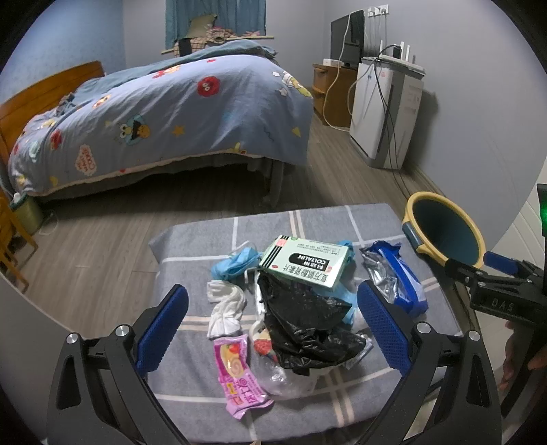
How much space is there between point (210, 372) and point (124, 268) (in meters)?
0.574

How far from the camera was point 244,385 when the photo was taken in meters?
0.207

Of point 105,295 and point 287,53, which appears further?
point 287,53

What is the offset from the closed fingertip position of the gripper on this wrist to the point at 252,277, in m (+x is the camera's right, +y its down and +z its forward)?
(-0.035, 0.050, 0.210)

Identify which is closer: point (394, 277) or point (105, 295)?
point (394, 277)

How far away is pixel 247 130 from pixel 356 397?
69.9cm

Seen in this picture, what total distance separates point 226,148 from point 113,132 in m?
0.493

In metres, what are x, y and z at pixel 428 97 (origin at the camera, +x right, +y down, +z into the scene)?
(0.826, -0.687, 0.731)

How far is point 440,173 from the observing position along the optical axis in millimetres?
796

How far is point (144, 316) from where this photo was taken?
2.88 inches

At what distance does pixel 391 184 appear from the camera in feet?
3.151

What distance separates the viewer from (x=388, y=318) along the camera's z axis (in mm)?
73

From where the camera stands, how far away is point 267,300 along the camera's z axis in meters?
0.217

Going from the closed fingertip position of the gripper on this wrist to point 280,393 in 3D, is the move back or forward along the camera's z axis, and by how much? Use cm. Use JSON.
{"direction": "forward", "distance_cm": 5.0}

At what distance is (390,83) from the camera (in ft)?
2.334

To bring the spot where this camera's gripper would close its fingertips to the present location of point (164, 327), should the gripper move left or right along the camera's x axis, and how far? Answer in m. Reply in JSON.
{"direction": "left", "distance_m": 0.049}

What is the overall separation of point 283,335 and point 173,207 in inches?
30.44

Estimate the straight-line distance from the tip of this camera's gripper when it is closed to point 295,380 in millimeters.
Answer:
149

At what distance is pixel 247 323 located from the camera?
0.947ft

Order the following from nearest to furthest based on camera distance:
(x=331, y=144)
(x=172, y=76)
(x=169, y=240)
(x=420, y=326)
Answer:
1. (x=420, y=326)
2. (x=169, y=240)
3. (x=172, y=76)
4. (x=331, y=144)

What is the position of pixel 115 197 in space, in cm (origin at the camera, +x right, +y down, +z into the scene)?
(-83.3, -14.9, 87.0)

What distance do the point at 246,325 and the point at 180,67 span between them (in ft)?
2.894

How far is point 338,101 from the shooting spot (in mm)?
1352

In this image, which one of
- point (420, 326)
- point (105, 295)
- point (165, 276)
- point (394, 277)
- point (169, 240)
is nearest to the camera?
point (420, 326)

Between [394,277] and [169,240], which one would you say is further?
[169,240]

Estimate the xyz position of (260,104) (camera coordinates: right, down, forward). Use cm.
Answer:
(-4.2, -37.8, 58.1)

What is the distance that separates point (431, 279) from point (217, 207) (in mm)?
744
